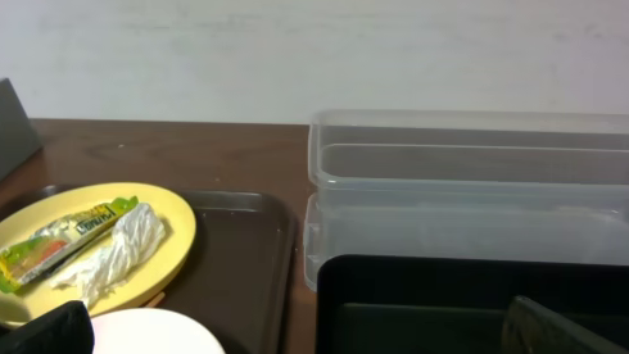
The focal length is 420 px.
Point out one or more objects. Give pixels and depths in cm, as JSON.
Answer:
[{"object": "black bin", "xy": [434, 314], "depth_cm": 31.1}, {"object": "brown tray", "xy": [249, 250], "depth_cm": 36.9}]

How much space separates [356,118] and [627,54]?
1.359ft

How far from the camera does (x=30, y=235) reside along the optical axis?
36.0 cm

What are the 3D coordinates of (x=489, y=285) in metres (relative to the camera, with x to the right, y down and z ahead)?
(0.128, 0.080, 0.312)

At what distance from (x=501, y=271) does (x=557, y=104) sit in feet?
1.275

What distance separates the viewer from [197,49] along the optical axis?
576 millimetres

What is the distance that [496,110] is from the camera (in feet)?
1.972

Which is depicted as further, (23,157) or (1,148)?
(23,157)

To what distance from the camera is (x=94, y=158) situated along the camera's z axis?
1.716 ft

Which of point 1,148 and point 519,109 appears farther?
point 519,109

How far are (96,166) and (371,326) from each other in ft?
1.295

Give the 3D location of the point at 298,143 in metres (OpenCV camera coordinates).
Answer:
(-0.022, -0.046, 0.568)

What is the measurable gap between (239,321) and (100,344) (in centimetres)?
9.5

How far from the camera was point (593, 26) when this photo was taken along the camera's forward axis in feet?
1.783

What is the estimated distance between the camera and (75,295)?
1.012 feet

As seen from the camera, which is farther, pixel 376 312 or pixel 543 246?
pixel 543 246

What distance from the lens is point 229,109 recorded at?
0.617m

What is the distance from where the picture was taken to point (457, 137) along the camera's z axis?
39.3cm
